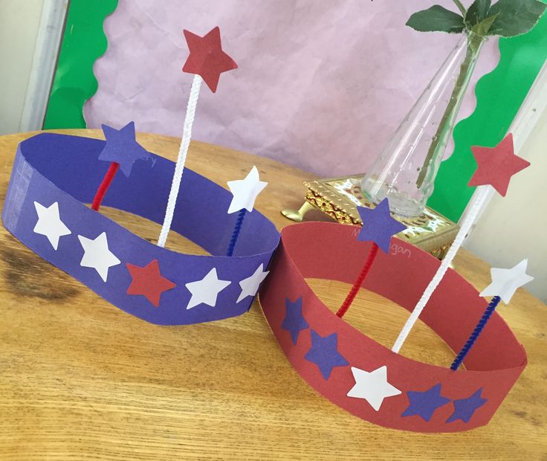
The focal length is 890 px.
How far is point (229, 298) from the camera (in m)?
0.623
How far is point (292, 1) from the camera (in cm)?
91.6
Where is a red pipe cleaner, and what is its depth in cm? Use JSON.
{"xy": [358, 281], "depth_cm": 62.1}
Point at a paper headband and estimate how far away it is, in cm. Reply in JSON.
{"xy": [371, 360], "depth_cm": 57.4}
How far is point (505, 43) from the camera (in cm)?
92.7
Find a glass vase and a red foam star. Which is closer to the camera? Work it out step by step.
Glass vase: pixel (423, 135), depth: about 82.9 cm
Red foam star: pixel (207, 57), depth: about 57.1 cm
Depths: 57.1 < 82.9
Closer: red foam star
